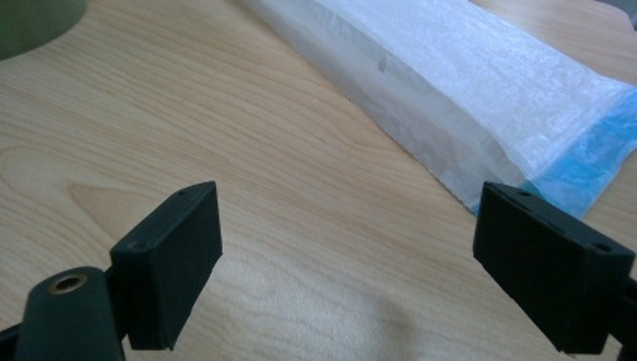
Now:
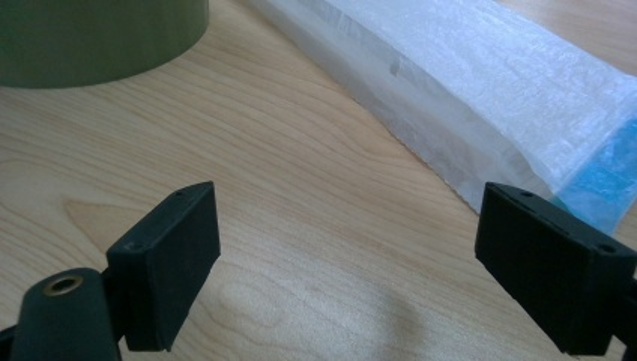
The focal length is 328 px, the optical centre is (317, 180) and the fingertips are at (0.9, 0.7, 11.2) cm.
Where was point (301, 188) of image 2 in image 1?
[293, 176]
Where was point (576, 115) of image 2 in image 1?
[553, 112]
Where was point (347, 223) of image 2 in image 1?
[336, 207]
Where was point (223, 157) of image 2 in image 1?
[219, 146]
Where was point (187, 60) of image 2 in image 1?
[186, 58]
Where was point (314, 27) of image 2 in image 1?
[307, 28]
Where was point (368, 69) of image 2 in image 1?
[358, 67]
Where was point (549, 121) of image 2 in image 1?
[528, 117]
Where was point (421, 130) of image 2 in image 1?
[407, 123]
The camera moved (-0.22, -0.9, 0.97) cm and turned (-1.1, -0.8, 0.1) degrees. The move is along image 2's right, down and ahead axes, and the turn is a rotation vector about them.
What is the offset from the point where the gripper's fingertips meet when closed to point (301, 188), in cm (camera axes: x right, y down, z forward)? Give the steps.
In image 1: (293, 176)
Lens distortion: small
Without the rotation = (293, 176) rotated by (1.1, 0.8, -0.1) degrees = (298, 170)
Parallax in y = 170 - 188 = -18 px
Pixels from centre = 170 - 180 = -10 px
Depth = (focal length * move down - pixels from centre * move ahead) / parallax = (328 * (-0.9) - (-10) * 0.97) / (-18) = (-295.2 - (-9.7)) / (-18) = -285.5 / (-18) = 15.9 cm
Right of the camera = (x - centre x) * depth / focal length = (301 - 317) * 15.9 / 328 = -0.8 cm
Down from the camera = (y - centre y) * depth / focal length = (188 - 180) * 15.9 / 328 = 0.4 cm
Offset = (right, down, depth) - fingertips = (-0.8, 0.4, 15.9) - (0.9, 0.7, 11.2) = (-1.7, -0.3, 4.7) cm
Between the fingers? no
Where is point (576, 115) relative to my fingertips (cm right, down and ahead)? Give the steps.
In image 1: (553, 112)
Lens distortion: small
Without the rotation = (553, 112) rotated by (1.1, 0.8, -0.1) degrees = (561, 104)
Parallax in x = 561 - 576 = -15 px
Pixels from centre = 561 - 317 = 244 px
Depth = (focal length * move right - pixels from centre * move ahead) / parallax = (328 * (-0.22) - 244 * 0.97) / (-15) = (-72.16 - 236.68) / (-15) = -308.84 / (-15) = 20.6 cm
Right of the camera = (x - centre x) * depth / focal length = (576 - 317) * 20.6 / 328 = 16.3 cm
Down from the camera = (y - centre y) * depth / focal length = (115 - 180) * 20.6 / 328 = -4.1 cm
Offset = (right, down, depth) - fingertips = (16.3, -4.1, 20.6) - (0.9, 0.7, 11.2) = (15.4, -4.8, 9.4) cm
Between the fingers? no
